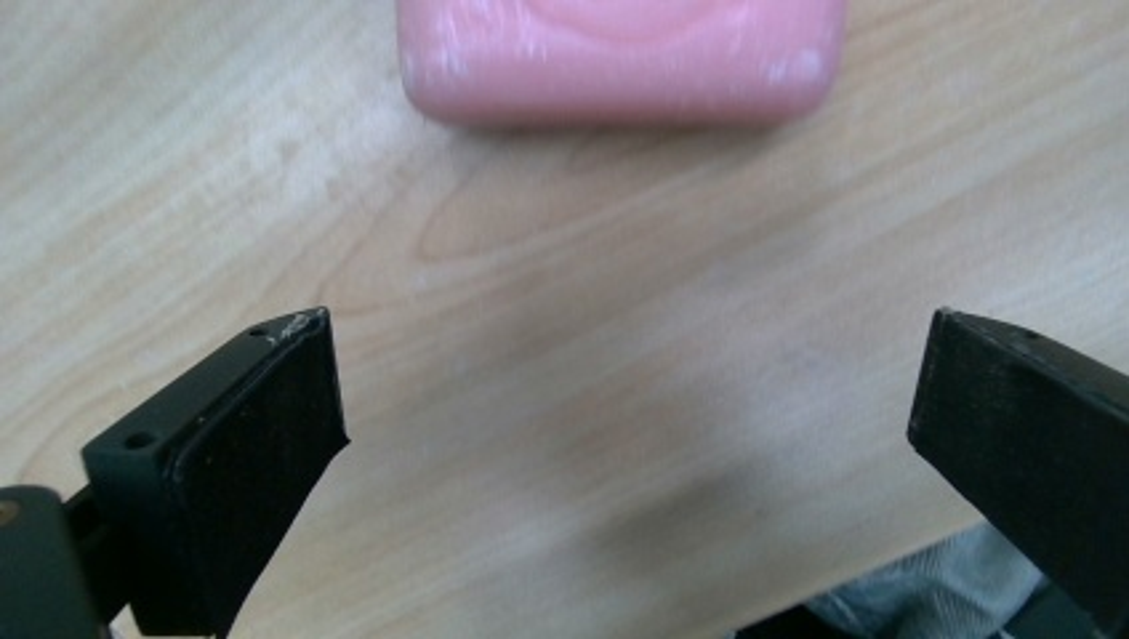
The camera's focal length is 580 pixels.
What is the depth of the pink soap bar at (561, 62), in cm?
9.7
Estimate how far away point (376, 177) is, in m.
0.129
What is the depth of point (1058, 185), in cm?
12.4
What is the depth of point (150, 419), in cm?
6.2
